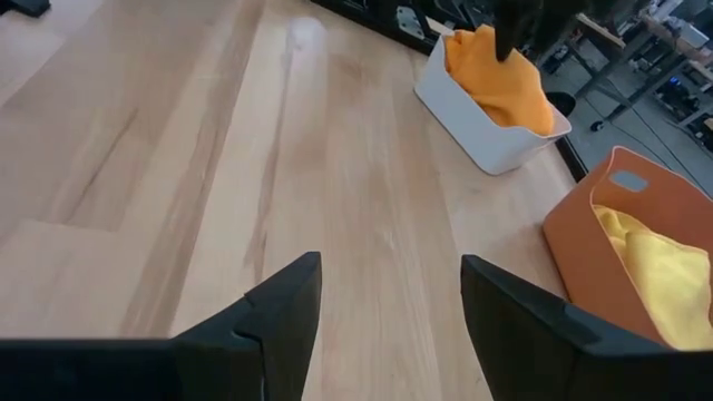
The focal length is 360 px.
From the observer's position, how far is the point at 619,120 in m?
3.57

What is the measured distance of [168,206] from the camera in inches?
9.82

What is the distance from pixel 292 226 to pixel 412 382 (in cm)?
14.4

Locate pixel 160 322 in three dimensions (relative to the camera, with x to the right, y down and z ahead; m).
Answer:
(-0.113, 0.068, 0.205)

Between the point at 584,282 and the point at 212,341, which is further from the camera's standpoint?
the point at 584,282

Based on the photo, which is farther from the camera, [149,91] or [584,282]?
[584,282]

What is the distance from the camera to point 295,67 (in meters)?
0.42

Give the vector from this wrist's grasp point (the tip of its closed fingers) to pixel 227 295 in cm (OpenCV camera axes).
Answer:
(-9.4, 4.1, 12.2)

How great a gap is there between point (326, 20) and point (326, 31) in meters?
0.03

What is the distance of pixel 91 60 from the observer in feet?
0.97

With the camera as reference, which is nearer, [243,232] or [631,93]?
[243,232]

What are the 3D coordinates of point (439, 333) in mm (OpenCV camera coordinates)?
(64, 104, 287)

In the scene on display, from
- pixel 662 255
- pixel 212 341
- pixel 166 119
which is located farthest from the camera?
pixel 662 255

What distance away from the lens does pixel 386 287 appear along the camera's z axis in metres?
0.29

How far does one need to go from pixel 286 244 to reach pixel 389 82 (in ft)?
1.04

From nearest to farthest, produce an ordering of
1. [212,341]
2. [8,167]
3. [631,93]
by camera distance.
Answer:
[212,341] < [8,167] < [631,93]

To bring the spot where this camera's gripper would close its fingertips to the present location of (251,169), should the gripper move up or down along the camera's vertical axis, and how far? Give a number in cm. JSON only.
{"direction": "up", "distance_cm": 4.6}

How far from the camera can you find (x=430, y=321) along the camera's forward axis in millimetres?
290

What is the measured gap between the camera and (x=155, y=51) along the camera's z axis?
1.093 feet

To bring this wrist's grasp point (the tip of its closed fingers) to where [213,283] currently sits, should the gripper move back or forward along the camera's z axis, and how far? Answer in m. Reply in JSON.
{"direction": "forward", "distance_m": 0.122}

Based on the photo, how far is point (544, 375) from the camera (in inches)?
2.59

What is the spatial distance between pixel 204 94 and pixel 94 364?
0.34m

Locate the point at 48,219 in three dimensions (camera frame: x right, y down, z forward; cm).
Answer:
(-18.2, 1.0, 21.1)

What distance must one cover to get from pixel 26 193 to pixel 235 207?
0.12m

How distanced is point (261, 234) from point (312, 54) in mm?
283

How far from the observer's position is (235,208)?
27.2 centimetres

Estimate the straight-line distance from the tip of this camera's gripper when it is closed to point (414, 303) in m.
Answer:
0.20
